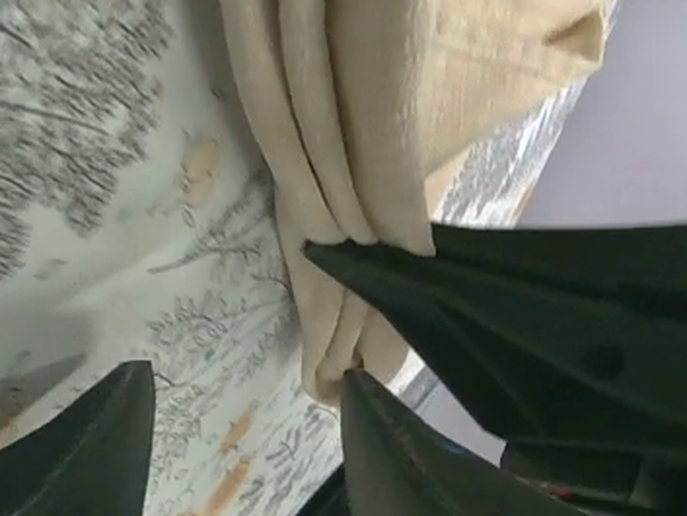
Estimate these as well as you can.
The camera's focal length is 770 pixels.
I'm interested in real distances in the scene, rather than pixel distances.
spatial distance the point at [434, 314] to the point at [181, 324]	6.5 cm.
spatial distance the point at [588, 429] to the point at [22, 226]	14.1 cm.
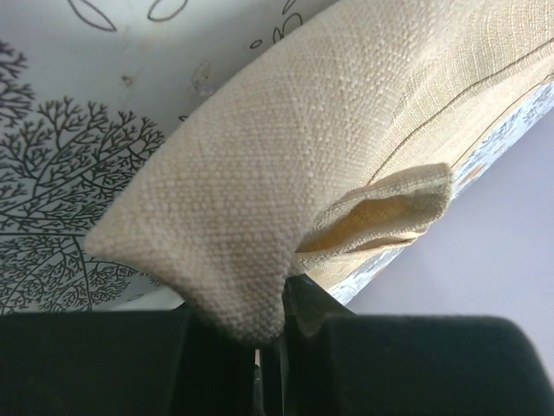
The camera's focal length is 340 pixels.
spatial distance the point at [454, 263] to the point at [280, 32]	62.4 cm.
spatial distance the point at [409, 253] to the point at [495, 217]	15.2 cm.
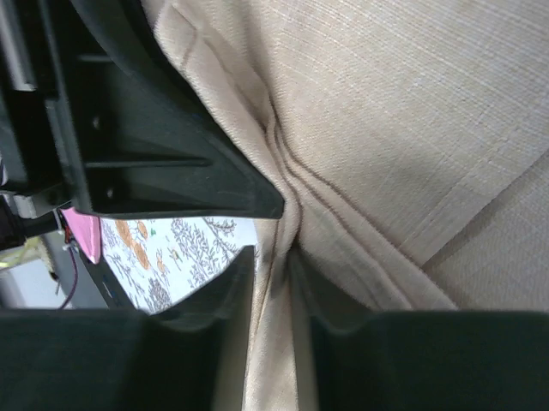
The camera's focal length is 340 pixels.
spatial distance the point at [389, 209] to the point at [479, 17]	6.2 cm.
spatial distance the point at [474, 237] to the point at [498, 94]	4.2 cm.
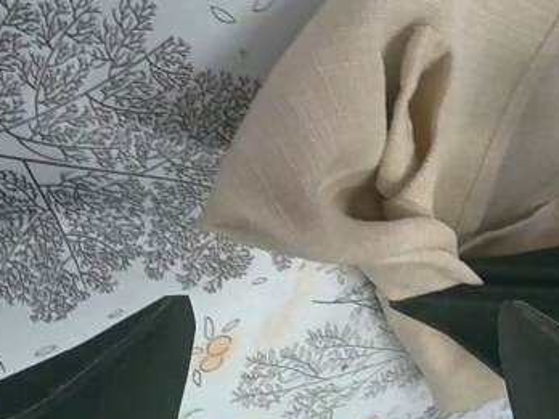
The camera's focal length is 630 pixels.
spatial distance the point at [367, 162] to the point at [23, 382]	11.5 cm.
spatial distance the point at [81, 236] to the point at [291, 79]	7.0 cm.
